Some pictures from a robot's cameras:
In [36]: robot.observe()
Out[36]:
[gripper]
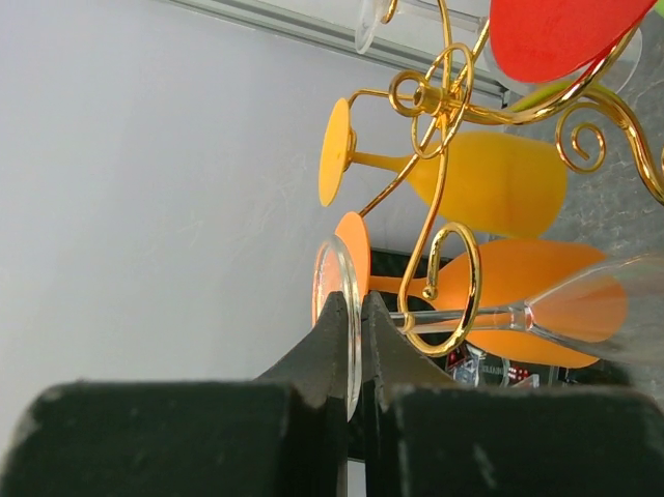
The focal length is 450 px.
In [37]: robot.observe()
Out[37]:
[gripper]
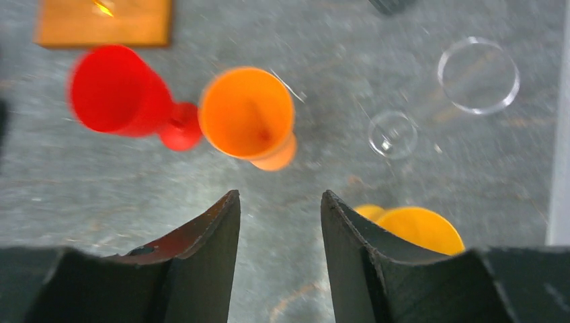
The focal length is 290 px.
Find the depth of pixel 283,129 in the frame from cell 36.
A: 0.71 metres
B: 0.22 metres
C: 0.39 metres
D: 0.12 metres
A
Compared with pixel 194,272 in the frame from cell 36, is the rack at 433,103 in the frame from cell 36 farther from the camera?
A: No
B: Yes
A
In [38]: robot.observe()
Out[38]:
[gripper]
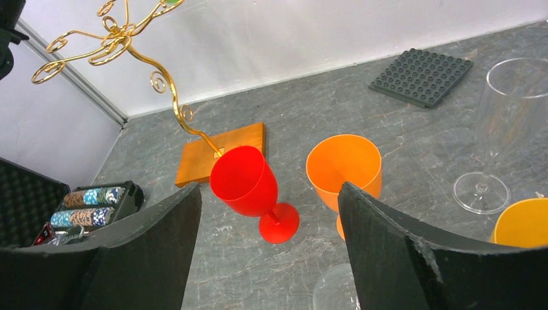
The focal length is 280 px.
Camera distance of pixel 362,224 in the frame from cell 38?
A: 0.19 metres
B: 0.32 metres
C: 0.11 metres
C
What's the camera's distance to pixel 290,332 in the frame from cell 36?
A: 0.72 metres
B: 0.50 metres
A
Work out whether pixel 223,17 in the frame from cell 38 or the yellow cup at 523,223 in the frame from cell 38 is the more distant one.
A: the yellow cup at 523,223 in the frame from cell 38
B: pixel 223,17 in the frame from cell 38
B
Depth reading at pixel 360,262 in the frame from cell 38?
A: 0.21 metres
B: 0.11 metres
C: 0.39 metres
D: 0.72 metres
B
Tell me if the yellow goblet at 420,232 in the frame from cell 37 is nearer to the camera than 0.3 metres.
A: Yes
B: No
A
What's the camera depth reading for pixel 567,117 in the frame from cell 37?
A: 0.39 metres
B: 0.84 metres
A
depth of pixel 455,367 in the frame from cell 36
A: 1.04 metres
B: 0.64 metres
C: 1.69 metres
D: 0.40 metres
B
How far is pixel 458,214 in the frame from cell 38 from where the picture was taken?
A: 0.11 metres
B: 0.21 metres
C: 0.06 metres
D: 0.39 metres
D
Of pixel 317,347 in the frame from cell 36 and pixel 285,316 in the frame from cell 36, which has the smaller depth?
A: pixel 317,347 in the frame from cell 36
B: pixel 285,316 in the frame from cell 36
A
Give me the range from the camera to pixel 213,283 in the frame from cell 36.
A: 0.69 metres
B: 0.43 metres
A
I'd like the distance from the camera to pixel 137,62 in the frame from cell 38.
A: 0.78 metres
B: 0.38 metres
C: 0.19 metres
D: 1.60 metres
A
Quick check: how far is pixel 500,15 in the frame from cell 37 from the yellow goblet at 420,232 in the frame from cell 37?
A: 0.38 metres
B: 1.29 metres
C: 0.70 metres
A
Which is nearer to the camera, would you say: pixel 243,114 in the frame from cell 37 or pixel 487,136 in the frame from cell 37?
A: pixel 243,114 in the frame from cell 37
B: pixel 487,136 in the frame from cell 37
A
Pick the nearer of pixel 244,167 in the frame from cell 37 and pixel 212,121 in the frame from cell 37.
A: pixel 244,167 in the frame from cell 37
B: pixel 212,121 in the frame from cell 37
B
